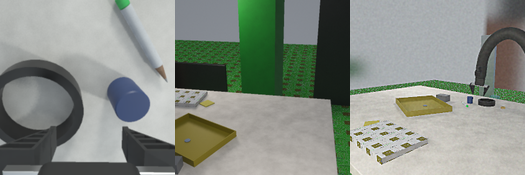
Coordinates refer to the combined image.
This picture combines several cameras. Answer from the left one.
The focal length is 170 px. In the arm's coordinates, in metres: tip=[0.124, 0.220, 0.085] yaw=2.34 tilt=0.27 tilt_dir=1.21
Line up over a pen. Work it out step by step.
Pen: at (140, 33)
Where the gripper would land: (83, 107)
Gap right in the picture ≈ 0.052 m
Gap up in the picture ≈ 0.081 m
Picture right, in the arm's axes = (cos(yaw), sin(yaw)) = (cos(2.34), sin(2.34)) = (-0.696, 0.718)
Picture up, in the arm's axes = (-sin(yaw), cos(yaw)) = (-0.718, -0.696)
Move = gap right · picture right + gap up · picture up = 0.052 · (-0.696, 0.718) + 0.081 · (-0.718, -0.696) = (-0.094, -0.019) m
Target = tip + move = (0.124, 0.220) + (-0.094, -0.019) = (0.030, 0.201) m
Distance to move = √((-0.094)² + (-0.019)²) = 0.096 m
Already lined up (within 0.02 m)? 0.096 ≥ 0.02, so no
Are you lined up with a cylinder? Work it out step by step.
Cylinder: at (128, 100)
Where the gripper would land: (83, 107)
Gap right in the picture ≈ 0.037 m
Gap up in the picture ≈ 0.027 m
Picture right, in the arm's axes = (cos(yaw), sin(yaw)) = (cos(2.34), sin(2.34)) = (-0.696, 0.718)
Picture up, in the arm's axes = (-sin(yaw), cos(yaw)) = (-0.718, -0.696)
Move = gap right · picture right + gap up · picture up = 0.037 · (-0.696, 0.718) + 0.027 · (-0.718, -0.696) = (-0.045, 0.008) m
Target = tip + move = (0.124, 0.220) + (-0.045, 0.008) = (0.079, 0.228) m
Distance to move = √((-0.045)² + 0.008²) = 0.046 m
Lined up (within 0.02 m)? 0.046 ≥ 0.02, so no
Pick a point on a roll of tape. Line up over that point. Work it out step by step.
Roll of tape: at (37, 69)
Where the gripper would land: (83, 107)
Gap right in the picture ≈ -0.042 m
Gap up in the picture ≈ 0.054 m
Picture right, in the arm's axes = (cos(yaw), sin(yaw)) = (cos(2.34), sin(2.34)) = (-0.696, 0.718)
Picture up, in the arm's axes = (-sin(yaw), cos(yaw)) = (-0.718, -0.696)
Move = gap right · picture right + gap up · picture up = -0.042 · (-0.696, 0.718) + 0.054 · (-0.718, -0.696) = (-0.010, -0.068) m
Target = tip + move = (0.124, 0.220) + (-0.010, -0.068) = (0.114, 0.152) m
Distance to move = √((-0.010)² + (-0.068)²) = 0.069 m
Already lined up (within 0.02 m)? 0.069 ≥ 0.02, so no
